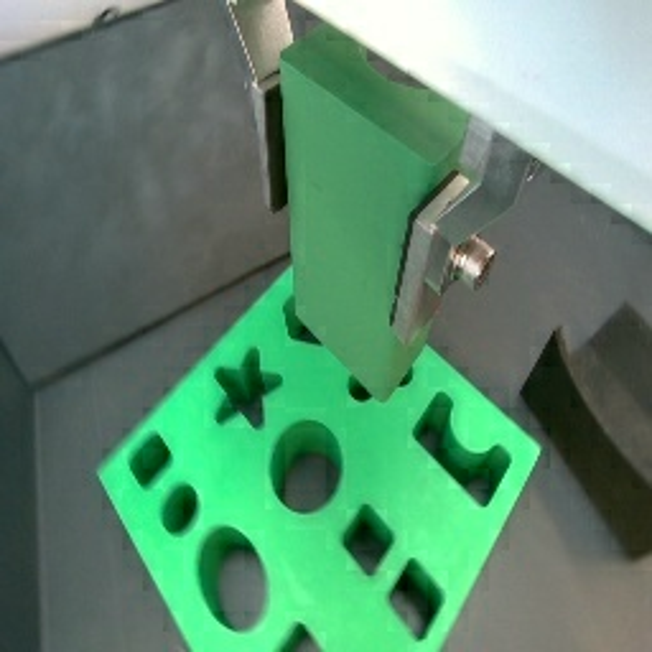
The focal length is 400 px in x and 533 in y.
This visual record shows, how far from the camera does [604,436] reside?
278 mm

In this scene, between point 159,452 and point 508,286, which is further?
point 508,286

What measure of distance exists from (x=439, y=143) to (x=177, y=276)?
341 millimetres

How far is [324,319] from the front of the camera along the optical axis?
19.3cm

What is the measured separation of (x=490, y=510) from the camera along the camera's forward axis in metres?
0.26

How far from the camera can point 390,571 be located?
0.25 metres

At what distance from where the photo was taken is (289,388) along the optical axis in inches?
12.35

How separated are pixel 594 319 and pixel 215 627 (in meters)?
0.39

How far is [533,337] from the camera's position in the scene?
0.38 m

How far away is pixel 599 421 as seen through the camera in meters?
0.28

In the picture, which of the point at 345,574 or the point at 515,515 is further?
the point at 515,515

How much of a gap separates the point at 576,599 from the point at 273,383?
9.93 inches

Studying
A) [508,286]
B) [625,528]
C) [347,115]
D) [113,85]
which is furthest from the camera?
[508,286]

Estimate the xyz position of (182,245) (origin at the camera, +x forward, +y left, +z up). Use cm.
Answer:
(40.4, 13.8, 6.3)

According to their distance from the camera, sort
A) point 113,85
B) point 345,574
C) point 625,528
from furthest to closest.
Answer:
point 113,85
point 625,528
point 345,574

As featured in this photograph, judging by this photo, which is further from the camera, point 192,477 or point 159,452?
point 159,452

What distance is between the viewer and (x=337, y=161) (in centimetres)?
13.7

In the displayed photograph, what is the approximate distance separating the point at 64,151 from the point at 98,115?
39 millimetres

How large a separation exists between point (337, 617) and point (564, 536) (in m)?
0.18

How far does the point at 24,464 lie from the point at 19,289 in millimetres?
122

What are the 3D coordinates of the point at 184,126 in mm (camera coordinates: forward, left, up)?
(389, 131, 149)

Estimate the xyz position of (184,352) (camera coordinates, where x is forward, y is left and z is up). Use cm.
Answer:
(39.4, 13.2, -1.8)

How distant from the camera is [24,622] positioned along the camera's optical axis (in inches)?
11.23
